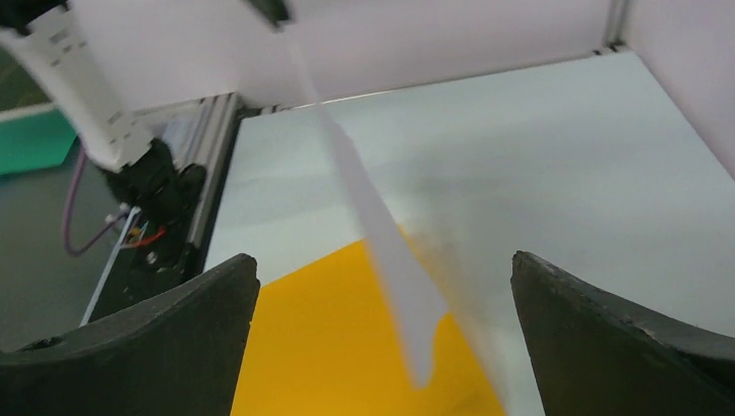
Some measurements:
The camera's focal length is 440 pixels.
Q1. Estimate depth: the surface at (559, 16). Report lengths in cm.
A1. roughly 76.8cm

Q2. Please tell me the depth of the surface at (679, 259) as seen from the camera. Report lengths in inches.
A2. roughly 18.7in

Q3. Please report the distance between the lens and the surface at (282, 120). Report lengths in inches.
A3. roughly 31.6in

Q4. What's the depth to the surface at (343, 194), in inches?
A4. roughly 25.6in

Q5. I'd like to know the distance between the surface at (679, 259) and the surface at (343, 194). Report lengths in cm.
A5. roughly 43.3cm

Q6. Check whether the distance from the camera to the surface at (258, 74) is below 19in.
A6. no

